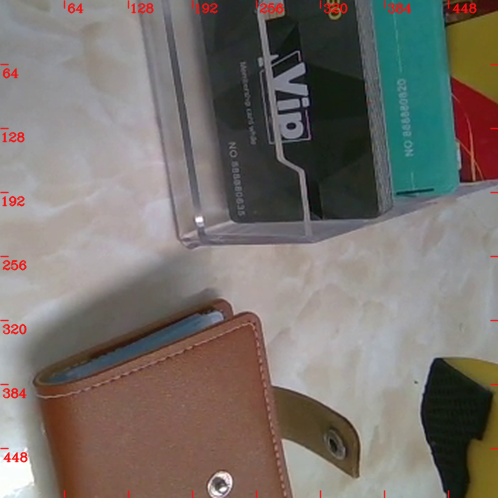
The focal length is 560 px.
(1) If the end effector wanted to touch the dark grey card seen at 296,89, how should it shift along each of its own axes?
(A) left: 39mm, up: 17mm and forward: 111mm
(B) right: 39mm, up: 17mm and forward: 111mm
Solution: B
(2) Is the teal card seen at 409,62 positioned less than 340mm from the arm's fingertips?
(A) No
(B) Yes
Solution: B
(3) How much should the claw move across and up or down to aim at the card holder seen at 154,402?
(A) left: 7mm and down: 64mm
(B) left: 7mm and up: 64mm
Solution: A
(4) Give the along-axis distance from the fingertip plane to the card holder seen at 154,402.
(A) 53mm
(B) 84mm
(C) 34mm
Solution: A
